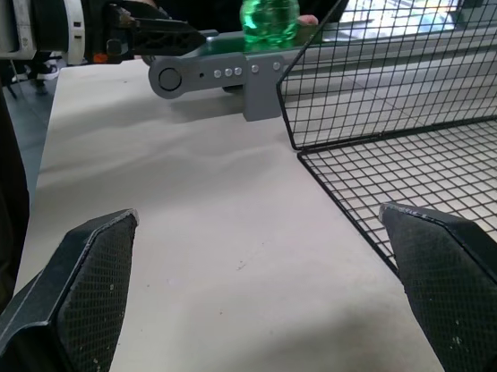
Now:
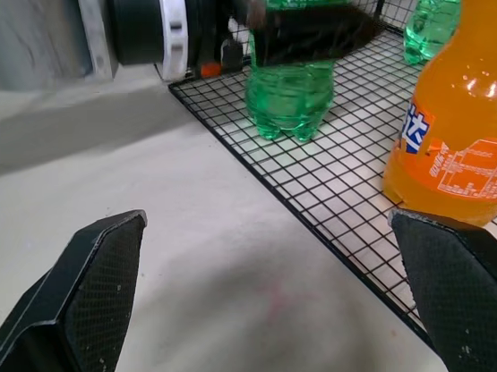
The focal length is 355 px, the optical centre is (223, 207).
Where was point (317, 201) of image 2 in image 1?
hidden
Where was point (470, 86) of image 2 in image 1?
out of view
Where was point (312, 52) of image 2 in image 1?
moved
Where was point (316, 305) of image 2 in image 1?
out of view
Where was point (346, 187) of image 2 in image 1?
hidden
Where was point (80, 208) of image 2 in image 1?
[211, 254]
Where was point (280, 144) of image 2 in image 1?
hidden
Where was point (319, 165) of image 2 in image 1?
hidden
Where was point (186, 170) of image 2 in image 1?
[311, 236]
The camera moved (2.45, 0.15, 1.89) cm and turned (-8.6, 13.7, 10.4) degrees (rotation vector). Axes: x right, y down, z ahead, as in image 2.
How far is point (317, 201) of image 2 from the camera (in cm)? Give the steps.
Same point in image 1: hidden, so can't triangulate
Depth ≈ 20.9 cm
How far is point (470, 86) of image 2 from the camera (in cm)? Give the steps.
Same point in image 1: out of view, so can't triangulate
Depth ≈ 14.2 cm
